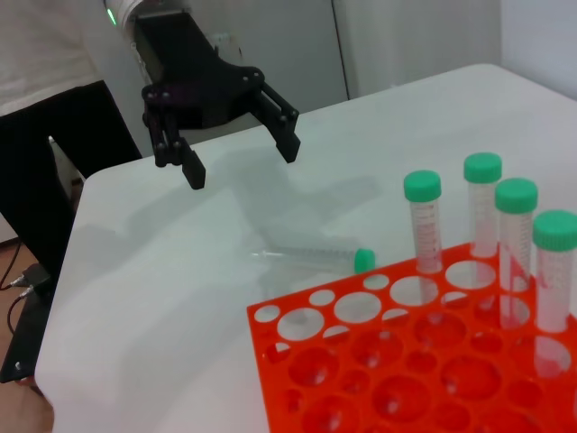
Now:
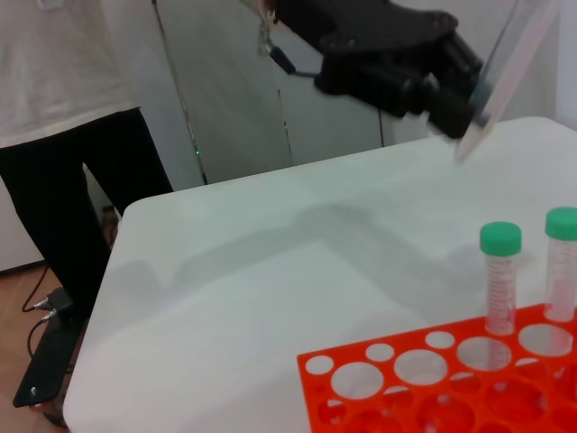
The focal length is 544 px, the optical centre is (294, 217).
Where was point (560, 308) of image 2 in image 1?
[482, 246]
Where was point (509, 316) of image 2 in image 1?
[436, 255]
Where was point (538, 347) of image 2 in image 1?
[464, 282]
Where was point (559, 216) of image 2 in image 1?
[474, 162]
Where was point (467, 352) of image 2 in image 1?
[400, 291]
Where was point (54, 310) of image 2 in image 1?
[31, 286]
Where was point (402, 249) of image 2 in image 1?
[353, 202]
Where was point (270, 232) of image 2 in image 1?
[228, 194]
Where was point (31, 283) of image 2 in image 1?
[5, 262]
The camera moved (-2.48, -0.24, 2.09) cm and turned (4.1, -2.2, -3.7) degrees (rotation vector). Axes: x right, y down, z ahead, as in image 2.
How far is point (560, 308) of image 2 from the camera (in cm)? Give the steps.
Match in image 1: (482, 246)
Lens distortion: small
With the camera's turn undone = (482, 246) rotated by (-4.1, 2.2, 3.7) degrees = (504, 299)
Shift in x = 504 - 560 = -56 px
Pixels from centre = 504 - 294 = 210 px
Depth = (focal length * move right - pixels from centre * move ahead) / shift = (544 * (-2.48) - 210 * 2.09) / (-56) = (-1349.12 - 438.9) / (-56) = -1788.02 / (-56) = 31.9 cm
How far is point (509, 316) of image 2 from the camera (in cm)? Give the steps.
Match in image 1: (436, 255)
Lens distortion: small
With the camera's turn undone = (436, 255) rotated by (-4.1, 2.2, 3.7) degrees = (456, 305)
Shift in x = 456 - 509 = -53 px
Pixels from centre = 456 - 294 = 162 px
Depth = (focal length * move right - pixels from centre * move ahead) / shift = (544 * (-2.48) - 162 * 2.09) / (-53) = (-1349.12 - 338.58) / (-53) = -1687.7 / (-53) = 31.8 cm
